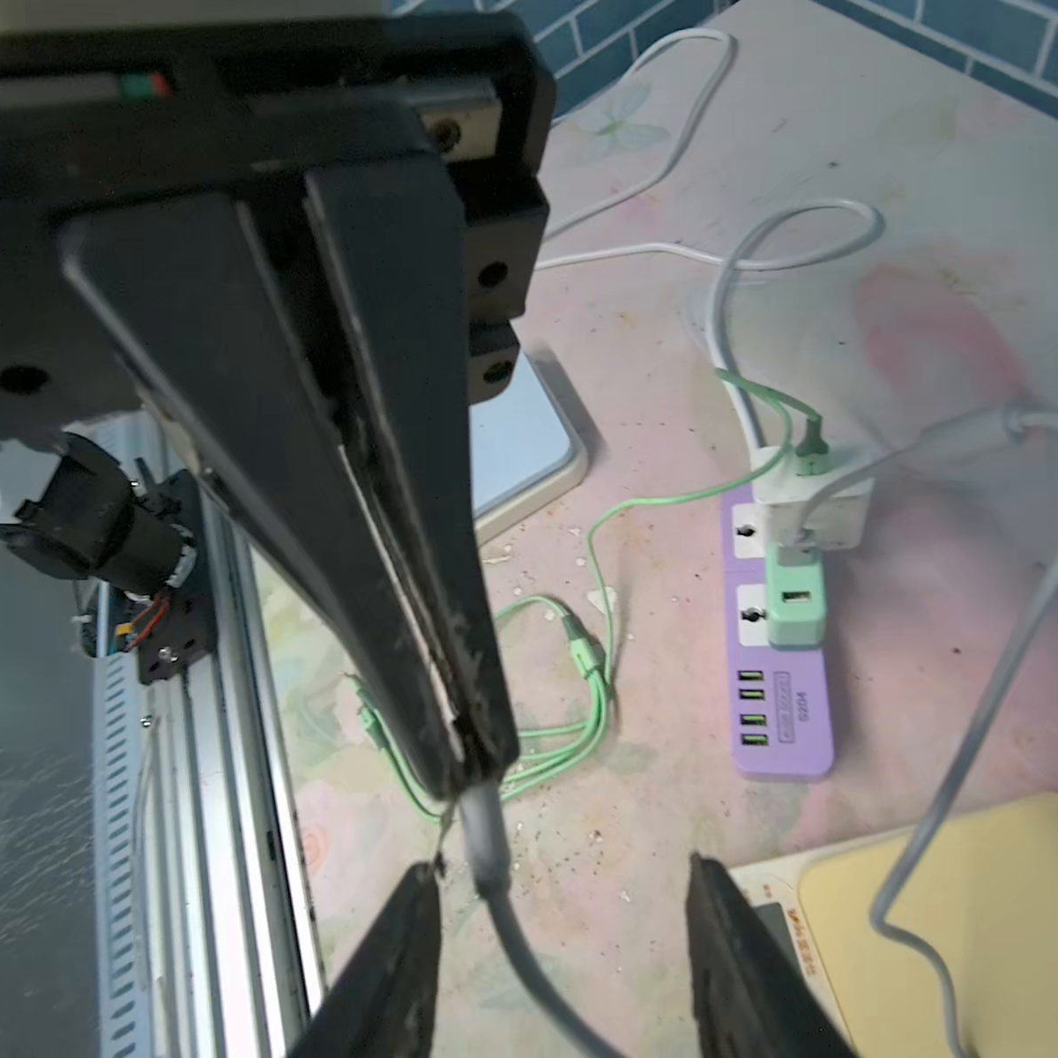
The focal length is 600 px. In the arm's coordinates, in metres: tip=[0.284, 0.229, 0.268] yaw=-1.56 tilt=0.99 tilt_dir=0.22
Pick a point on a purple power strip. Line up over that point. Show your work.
Purple power strip: pixel (794, 755)
Spot straight below the gripper: (550, 887)
Offset right in the picture ≈ 0.059 m
Offset up in the picture ≈ 0.058 m
Picture right, in the arm's axes = (cos(yaw), sin(yaw)) = (cos(-1.56), sin(-1.56)) = (0.011, -1.000)
Picture up, in the arm's axes = (-sin(yaw), cos(yaw)) = (1.000, 0.011)
Move = offset right * picture right + offset up * picture up = 0.059 * (0.011, -1.000) + 0.058 * (1.000, 0.011) = (0.059, -0.058) m
Goal = tip + move = (0.284, 0.229) + (0.059, -0.058) = (0.343, 0.171) m
Length of the move = sqrt(0.059^2 + (-0.058)^2) = 0.083 m
Lined up before moving (within 0.02 m)? 0.083 >= 0.02, so no
